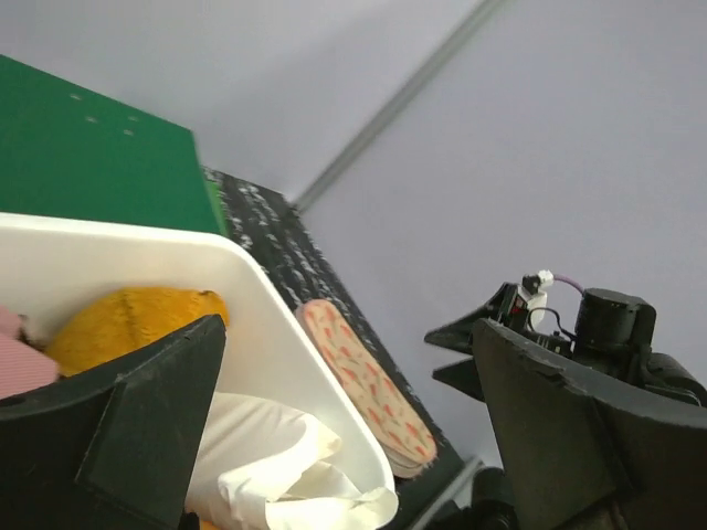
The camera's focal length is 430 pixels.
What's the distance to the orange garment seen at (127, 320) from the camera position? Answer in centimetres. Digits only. 29.0
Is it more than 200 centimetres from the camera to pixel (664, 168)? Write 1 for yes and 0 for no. 0
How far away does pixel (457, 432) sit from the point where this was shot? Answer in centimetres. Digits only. 90.1
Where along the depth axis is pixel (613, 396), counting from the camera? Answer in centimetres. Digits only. 8.0
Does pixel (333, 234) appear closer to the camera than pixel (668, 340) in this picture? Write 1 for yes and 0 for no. 0
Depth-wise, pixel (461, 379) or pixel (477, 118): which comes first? pixel (461, 379)
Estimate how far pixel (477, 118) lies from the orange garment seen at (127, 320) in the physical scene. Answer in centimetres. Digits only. 82.6
